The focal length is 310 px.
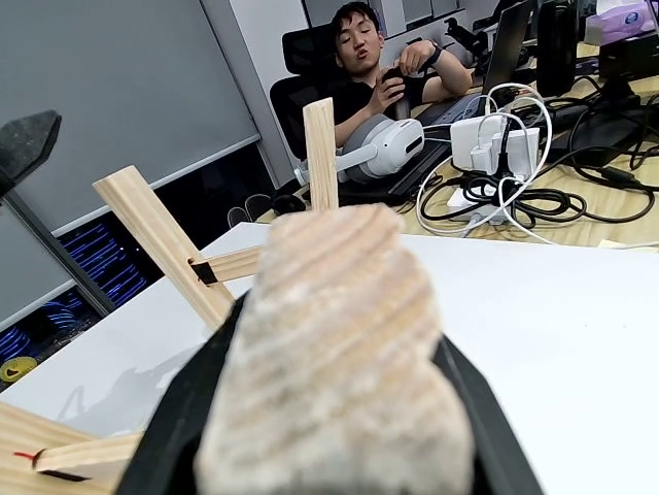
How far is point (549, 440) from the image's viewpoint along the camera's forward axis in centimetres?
20.8

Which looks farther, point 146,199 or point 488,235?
point 488,235

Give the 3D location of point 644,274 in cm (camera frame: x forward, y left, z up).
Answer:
(28.3, -28.8, -0.8)

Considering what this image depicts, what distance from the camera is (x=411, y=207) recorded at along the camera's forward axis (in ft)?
1.748

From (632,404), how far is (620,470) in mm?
49

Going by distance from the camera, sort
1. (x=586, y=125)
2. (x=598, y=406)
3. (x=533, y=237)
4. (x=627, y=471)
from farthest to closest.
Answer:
(x=586, y=125), (x=533, y=237), (x=598, y=406), (x=627, y=471)

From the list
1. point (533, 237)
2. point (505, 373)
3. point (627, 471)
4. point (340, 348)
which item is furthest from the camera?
point (533, 237)

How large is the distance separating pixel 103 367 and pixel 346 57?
1179 mm

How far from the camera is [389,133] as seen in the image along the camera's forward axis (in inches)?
21.90

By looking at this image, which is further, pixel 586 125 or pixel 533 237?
pixel 586 125

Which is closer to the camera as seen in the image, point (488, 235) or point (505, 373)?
point (505, 373)

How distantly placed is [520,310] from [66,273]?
1.505m

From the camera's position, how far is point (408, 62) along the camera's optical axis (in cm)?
100.4

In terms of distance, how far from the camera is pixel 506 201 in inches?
15.89

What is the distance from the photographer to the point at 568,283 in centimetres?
30.2

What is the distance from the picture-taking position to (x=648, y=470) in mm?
178

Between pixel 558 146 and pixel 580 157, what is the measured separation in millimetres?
37

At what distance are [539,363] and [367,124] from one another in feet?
1.632

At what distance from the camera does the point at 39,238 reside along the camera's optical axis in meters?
1.129

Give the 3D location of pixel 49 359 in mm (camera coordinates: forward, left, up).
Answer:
(488, 437, -146)

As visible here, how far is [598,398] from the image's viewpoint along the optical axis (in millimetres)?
218

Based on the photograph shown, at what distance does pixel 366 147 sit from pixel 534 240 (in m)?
0.322

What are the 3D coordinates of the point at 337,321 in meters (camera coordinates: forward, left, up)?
(0.066, -0.002, -0.012)
